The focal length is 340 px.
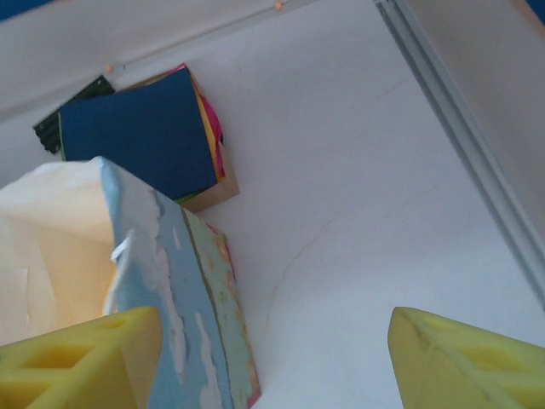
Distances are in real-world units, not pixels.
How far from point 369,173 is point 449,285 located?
6.80 inches

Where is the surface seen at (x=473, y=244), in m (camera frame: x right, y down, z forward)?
(0.250, 0.049, 0.411)

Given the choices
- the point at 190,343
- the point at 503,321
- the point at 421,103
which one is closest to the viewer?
the point at 190,343

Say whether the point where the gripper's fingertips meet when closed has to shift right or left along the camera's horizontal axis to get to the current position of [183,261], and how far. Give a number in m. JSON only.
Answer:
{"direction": "left", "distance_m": 0.074}

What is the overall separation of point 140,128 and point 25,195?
25.4 centimetres

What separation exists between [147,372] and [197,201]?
0.377m

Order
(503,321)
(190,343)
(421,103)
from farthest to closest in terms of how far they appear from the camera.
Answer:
(421,103) → (503,321) → (190,343)

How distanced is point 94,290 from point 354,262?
0.299 metres

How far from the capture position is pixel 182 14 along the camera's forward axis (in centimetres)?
56.7

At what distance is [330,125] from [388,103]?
90 millimetres

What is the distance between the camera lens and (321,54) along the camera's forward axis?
0.532 metres

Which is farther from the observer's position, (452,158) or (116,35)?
(116,35)

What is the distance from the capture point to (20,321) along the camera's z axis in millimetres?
242

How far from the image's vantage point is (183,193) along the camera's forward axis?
0.438 m

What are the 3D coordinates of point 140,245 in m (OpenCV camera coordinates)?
(-0.085, 0.027, 0.217)

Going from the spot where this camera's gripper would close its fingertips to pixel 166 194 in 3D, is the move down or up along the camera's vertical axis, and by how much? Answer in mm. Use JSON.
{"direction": "up", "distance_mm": 47}

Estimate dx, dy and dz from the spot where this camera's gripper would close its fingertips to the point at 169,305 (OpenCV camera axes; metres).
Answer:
(-0.071, 0.035, 0.135)

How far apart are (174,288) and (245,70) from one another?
41.6cm

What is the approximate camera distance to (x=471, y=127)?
0.471 m

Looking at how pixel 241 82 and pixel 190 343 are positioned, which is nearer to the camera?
pixel 190 343

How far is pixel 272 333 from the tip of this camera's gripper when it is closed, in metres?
0.352

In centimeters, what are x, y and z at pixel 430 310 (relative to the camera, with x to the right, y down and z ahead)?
(19.1, 12.7, 39.8)

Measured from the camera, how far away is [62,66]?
590 mm

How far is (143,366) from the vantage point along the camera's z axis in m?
0.083

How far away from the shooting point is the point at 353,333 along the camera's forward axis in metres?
0.405

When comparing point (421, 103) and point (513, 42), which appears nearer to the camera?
point (513, 42)

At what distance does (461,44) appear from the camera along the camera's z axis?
479 millimetres
